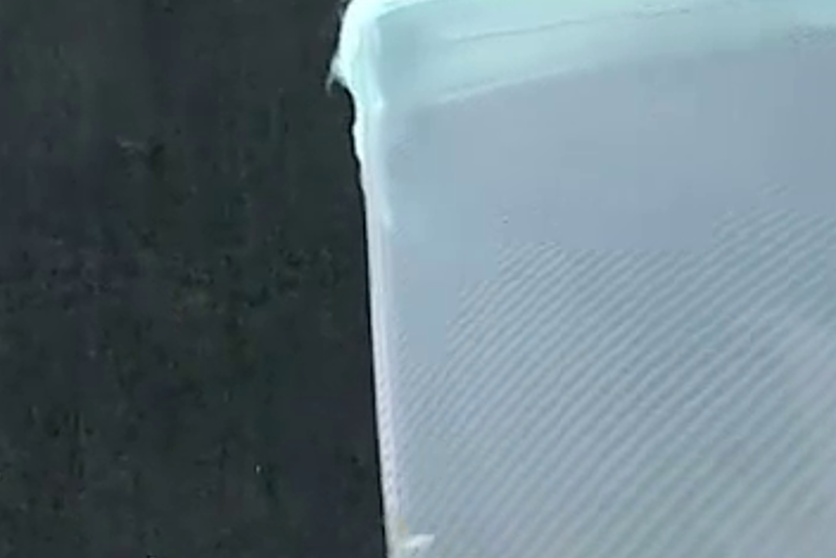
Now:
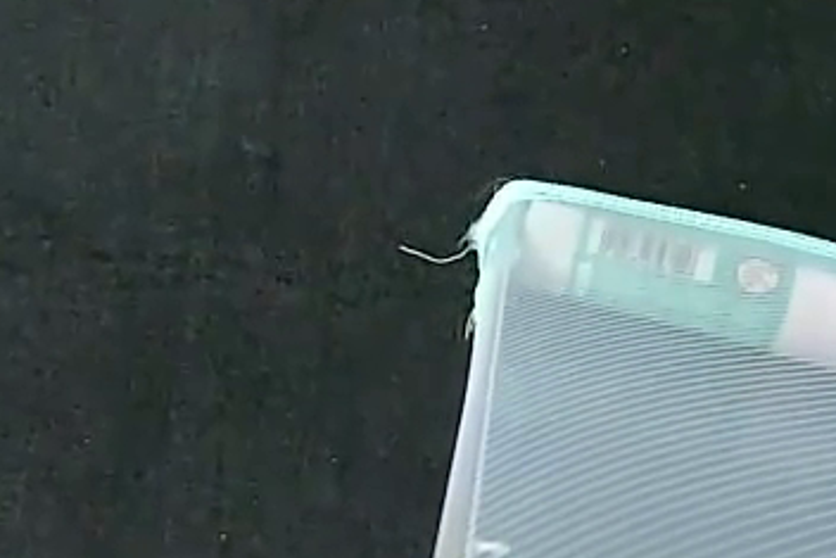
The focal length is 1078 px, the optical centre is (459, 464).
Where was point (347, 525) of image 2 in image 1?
[282, 537]
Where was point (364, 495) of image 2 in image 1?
[296, 503]
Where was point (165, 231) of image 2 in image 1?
[51, 244]
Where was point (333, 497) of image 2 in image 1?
[263, 509]
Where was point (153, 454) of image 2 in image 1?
[68, 483]
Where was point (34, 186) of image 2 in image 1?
out of view
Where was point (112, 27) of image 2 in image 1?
out of view
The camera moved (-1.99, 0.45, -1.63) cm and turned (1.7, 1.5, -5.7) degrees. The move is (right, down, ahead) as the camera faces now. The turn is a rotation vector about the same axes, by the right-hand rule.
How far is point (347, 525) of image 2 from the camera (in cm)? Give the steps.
In image 1: (282, 537)
Lens distortion: small
With the camera's turn undone = (282, 537) rotated by (-1.7, -1.5, 5.7) degrees = (244, 550)
Shift in x = 244 - 347 = -103 px
Pixels from centre = 244 - 459 = -215 px
Depth = (focal length · move right - pixels from centre · move ahead) / shift = (1078 · (-1.99) - (-215) · (-1.63)) / (-103) = (-2145.22 - 350.45) / (-103) = -2495.67 / (-103) = 24.2 cm
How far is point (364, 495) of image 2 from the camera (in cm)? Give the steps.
In image 1: (296, 503)
Lens distortion: small
With the camera's turn undone = (296, 503) rotated by (-1.7, -1.5, 5.7) degrees = (262, 517)
Shift in x = 262 - 364 = -102 px
Pixels from centre = 262 - 459 = -197 px
Depth = (focal length · move right - pixels from centre · move ahead) / shift = (1078 · (-1.99) - (-197) · (-1.63)) / (-102) = (-2145.22 - 321.11) / (-102) = -2466.33 / (-102) = 24.2 cm
